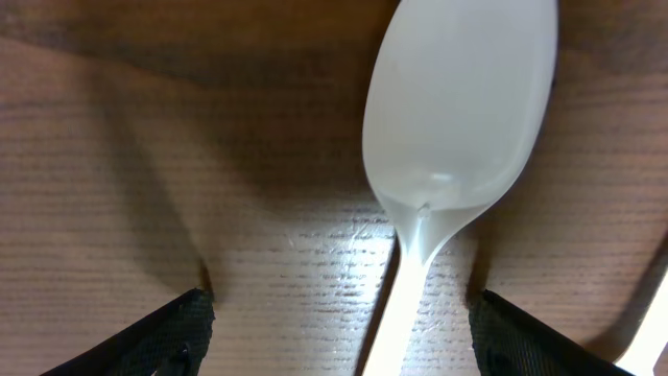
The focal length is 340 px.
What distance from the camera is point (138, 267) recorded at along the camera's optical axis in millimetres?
94

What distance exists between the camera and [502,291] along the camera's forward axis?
9.6 cm

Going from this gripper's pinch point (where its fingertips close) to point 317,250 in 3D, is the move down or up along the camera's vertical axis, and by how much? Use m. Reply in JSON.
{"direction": "up", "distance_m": 0.017}

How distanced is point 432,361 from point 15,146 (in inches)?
5.08

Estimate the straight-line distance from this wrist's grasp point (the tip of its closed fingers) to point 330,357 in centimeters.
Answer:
2.5

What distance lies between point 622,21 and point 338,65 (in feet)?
0.18

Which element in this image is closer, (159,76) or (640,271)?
(159,76)

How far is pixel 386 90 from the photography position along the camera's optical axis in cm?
7.2

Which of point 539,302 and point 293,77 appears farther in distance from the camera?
point 539,302

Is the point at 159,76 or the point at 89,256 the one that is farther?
the point at 89,256

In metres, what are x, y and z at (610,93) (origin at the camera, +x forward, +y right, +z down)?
(0.072, 0.059, -0.020)

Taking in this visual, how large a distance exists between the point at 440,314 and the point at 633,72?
0.247ft

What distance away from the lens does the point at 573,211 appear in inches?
3.33

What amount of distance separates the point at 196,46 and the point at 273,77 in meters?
0.02

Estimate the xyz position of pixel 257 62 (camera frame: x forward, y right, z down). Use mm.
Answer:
(70, -16, -26)

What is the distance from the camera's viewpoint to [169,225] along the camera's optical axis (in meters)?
0.09

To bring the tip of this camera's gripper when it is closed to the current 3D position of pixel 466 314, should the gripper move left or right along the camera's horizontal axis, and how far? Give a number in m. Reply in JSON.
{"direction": "right", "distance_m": 0.039}

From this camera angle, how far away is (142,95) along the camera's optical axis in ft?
0.24

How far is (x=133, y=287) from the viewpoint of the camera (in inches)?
3.81

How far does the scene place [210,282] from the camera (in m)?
0.10

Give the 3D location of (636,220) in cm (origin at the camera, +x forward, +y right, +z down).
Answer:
(8.6, 7.7, 0.8)

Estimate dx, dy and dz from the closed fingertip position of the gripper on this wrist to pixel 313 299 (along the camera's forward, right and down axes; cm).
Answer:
(0.3, -0.6, -0.2)

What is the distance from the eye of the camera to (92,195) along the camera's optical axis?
0.08 metres

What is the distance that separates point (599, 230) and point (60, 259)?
0.14 m

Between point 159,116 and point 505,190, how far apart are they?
81 mm
